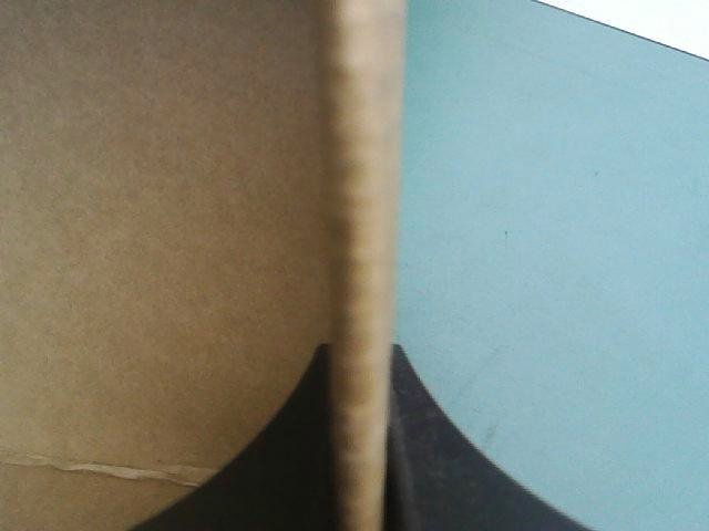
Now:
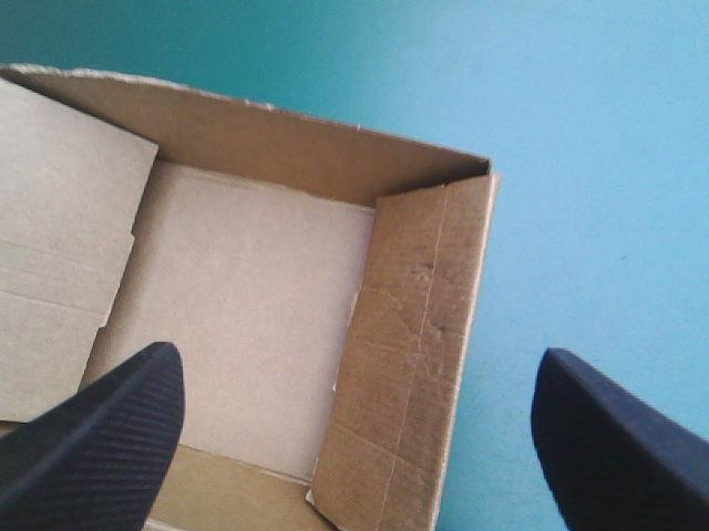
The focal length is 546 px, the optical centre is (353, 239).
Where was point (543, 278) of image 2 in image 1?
[439, 234]
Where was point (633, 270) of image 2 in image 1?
[512, 241]
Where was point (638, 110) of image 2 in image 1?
[545, 118]
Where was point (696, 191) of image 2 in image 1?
[576, 190]
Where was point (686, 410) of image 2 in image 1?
[529, 357]
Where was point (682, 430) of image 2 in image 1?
on the gripper
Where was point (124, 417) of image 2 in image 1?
on the gripper
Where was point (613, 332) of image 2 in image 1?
[485, 286]
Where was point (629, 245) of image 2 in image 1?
[513, 221]
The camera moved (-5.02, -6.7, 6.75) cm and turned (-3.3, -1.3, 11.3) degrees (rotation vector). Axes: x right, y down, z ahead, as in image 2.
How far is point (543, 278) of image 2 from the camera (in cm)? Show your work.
Same point in image 1: (439, 234)
Lens distortion: small
With the camera's turn undone = (439, 234) rotated by (3.3, 1.3, -11.3) degrees = (446, 185)
Parallax in x = 446 − 543 = -97 px
Pixels from centre = 446 − 353 = 93 px
Depth = (focal length × move right − pixels from centre × move ahead) / parallax = (546 × (-5.02) − 93 × 6.75) / (-97) = (-2740.92 − 627.75) / (-97) = -3368.67 / (-97) = 34.7 cm
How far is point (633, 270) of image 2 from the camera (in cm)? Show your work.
Same point in image 1: (512, 241)
Lens distortion: small
With the camera's turn undone = (512, 241) rotated by (3.3, 1.3, -11.3) degrees = (520, 177)
Parallax in x = 520 − 633 = -113 px
Pixels from centre = 520 − 353 = 167 px
Depth = (focal length × move right − pixels from centre × move ahead) / parallax = (546 × (-5.02) − 167 × 6.75) / (-113) = (-2740.92 − 1127.25) / (-113) = -3868.17 / (-113) = 34.2 cm
